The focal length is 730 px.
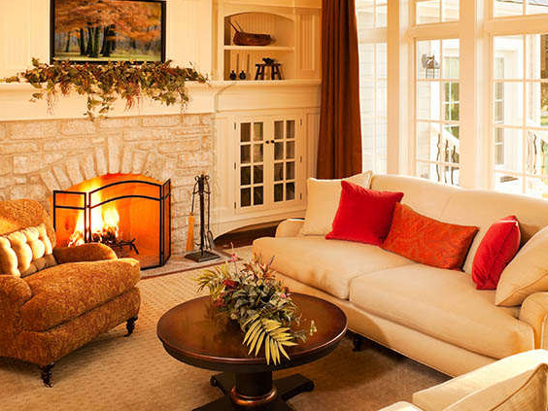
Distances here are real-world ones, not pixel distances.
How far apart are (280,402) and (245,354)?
16.1 inches

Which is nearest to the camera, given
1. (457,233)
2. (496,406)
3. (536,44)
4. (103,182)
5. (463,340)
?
(496,406)

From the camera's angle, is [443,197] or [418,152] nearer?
[443,197]

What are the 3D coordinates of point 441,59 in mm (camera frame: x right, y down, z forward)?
(1457, -1267, 6310)

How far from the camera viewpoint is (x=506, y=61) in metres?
5.73

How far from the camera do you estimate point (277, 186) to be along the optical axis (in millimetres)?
7421

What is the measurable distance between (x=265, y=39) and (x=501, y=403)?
6167 mm

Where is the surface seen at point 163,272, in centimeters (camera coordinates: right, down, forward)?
(-90, 55, 602)

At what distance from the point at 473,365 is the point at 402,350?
1.57ft

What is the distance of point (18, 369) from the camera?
4.03 metres

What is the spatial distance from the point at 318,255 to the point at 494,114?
90.7 inches

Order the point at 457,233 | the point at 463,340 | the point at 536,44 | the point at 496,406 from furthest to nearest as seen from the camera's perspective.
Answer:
the point at 536,44
the point at 457,233
the point at 463,340
the point at 496,406

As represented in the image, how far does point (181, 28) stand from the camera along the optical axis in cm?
638

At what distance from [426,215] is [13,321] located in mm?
2473

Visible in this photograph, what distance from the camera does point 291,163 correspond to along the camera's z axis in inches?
295

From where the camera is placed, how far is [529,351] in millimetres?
3032

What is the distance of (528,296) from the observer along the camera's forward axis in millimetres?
3362

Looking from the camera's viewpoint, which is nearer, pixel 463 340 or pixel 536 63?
pixel 463 340

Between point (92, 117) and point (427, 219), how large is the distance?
114 inches

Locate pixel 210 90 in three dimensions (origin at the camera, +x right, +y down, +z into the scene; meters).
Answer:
(-0.57, -1.03, 6.62)

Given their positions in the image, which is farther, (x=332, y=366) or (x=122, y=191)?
(x=122, y=191)

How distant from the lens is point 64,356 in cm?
410

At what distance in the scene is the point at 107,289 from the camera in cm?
416
